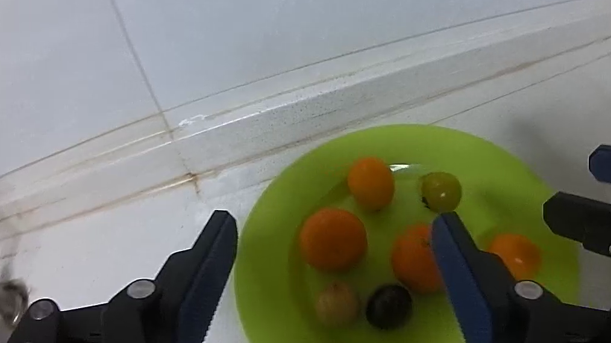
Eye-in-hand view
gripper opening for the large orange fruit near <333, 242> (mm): 39
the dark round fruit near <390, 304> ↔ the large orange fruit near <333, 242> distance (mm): 48
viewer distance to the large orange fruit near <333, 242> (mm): 202
